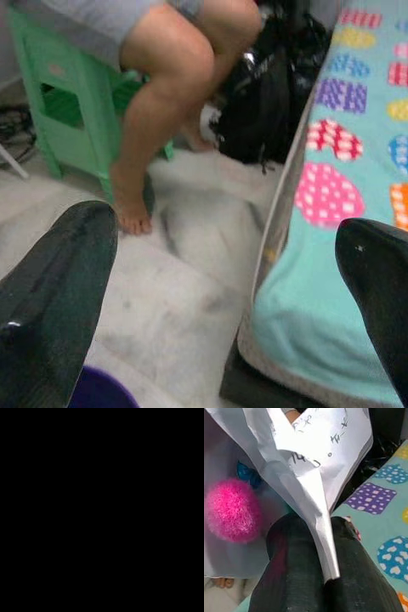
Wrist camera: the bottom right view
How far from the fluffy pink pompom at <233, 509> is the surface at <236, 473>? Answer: 0.016 m
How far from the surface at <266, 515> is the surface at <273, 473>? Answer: 0.028 m
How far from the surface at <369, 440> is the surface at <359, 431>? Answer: 0.006 m
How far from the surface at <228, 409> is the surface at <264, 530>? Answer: 0.045 m
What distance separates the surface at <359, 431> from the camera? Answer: 0.113 m
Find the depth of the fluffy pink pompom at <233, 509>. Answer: 0.096 m
